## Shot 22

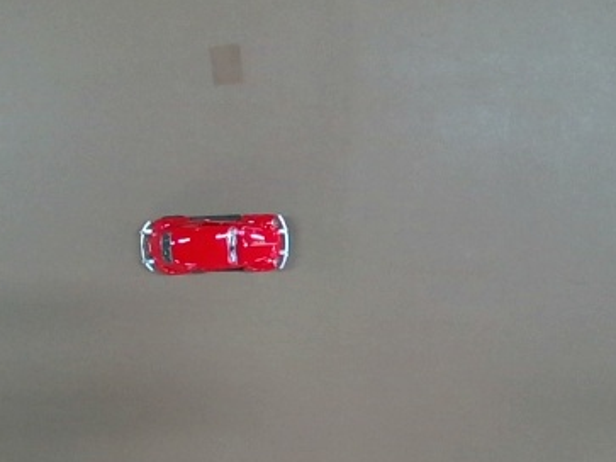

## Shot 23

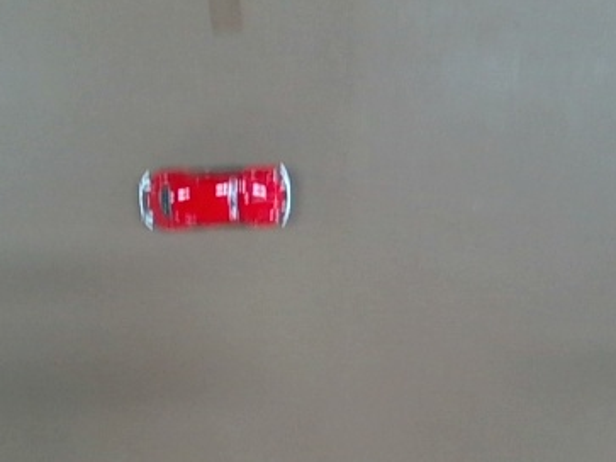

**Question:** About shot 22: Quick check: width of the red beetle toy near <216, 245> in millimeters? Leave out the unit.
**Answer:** 42

